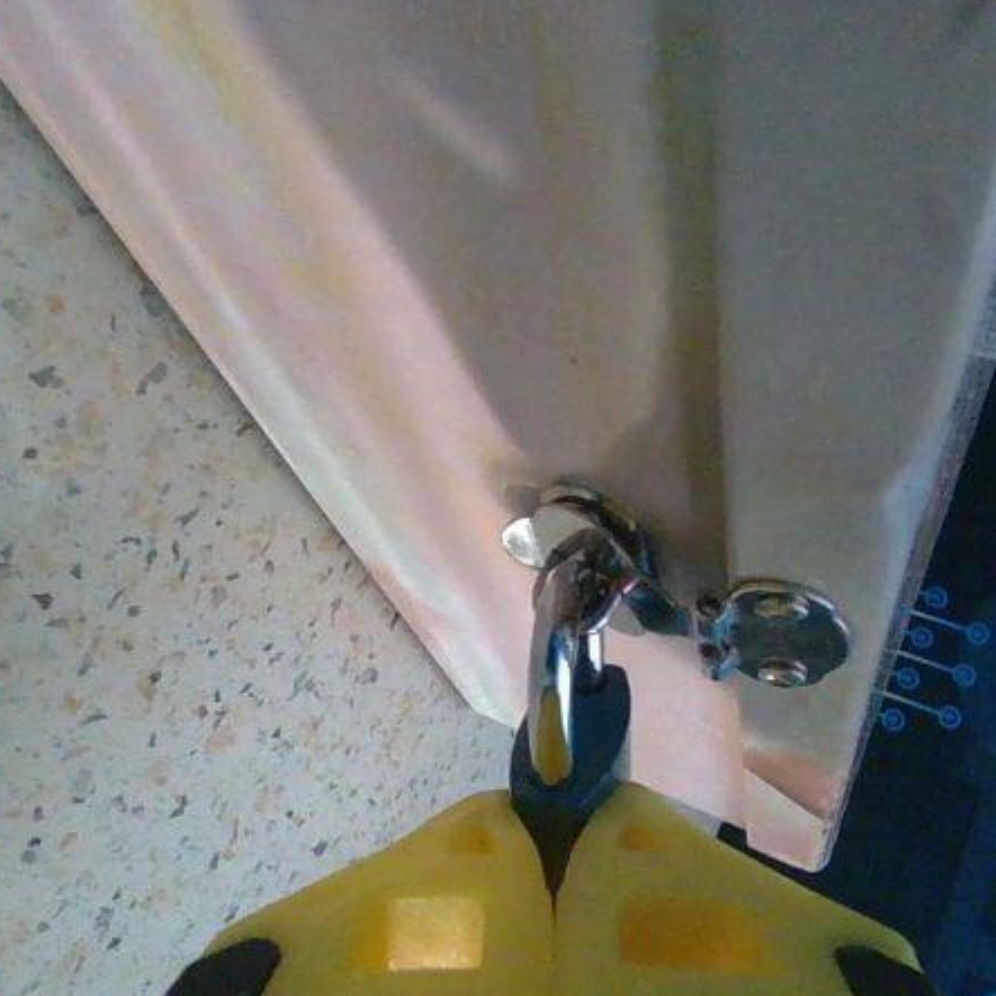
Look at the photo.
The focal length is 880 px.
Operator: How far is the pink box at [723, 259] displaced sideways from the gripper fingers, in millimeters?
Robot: 10 mm to the right.
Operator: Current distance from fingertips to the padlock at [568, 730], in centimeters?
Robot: 1.5 cm.
